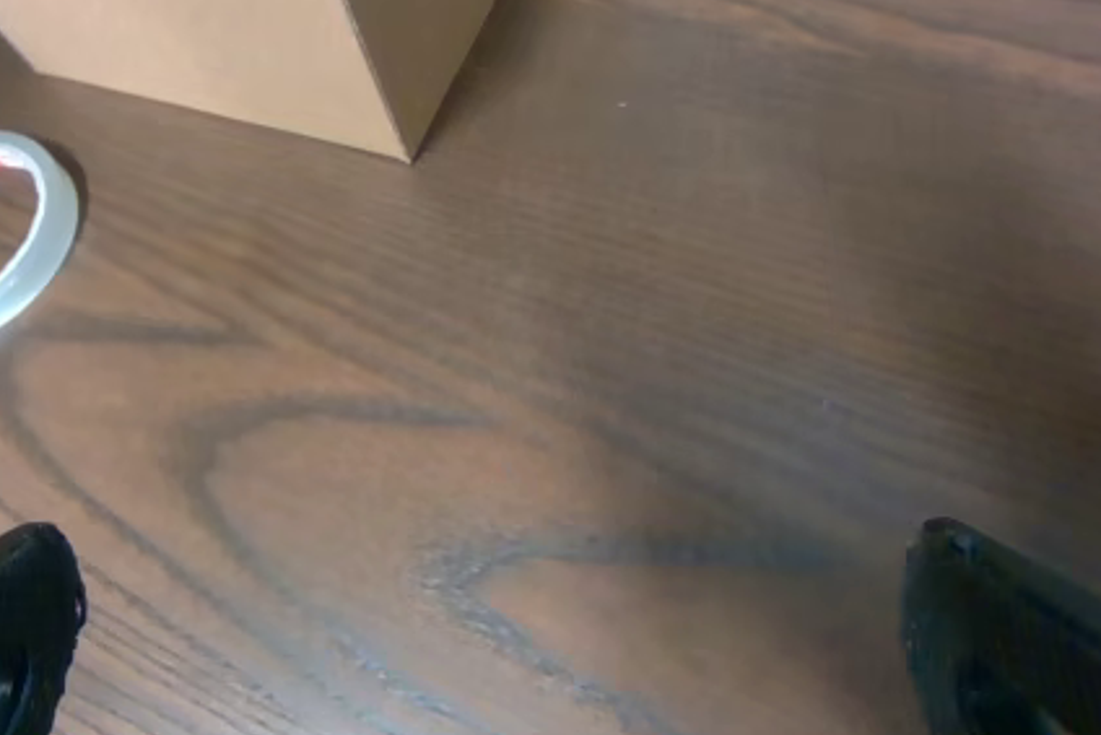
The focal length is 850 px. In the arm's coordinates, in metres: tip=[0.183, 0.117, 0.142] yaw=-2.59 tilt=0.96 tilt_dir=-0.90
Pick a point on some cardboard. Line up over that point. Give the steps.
Cardboard: pixel (159, 1)
Spot straight below the gripper: (580, 692)
Error right in the picture ≈ -0.125 m
Error up in the picture ≈ 0.206 m
Picture right, in the arm's axes = (cos(yaw), sin(yaw)) = (cos(-2.59), sin(-2.59)) = (-0.852, -0.524)
Picture up, in the arm's axes = (-sin(yaw), cos(yaw)) = (0.524, -0.852)
Move = error right · picture right + error up · picture up = -0.125 · (-0.852, -0.524) + 0.206 · (0.524, -0.852) = (0.214, -0.110) m
Goal = tip + move = (0.183, 0.117) + (0.214, -0.110) = (0.397, 0.007) m
Distance to move = √(0.214² + (-0.110)²) = 0.241 m
Lined up before the move (within 0.02 m)? 0.241 ≥ 0.02, so no
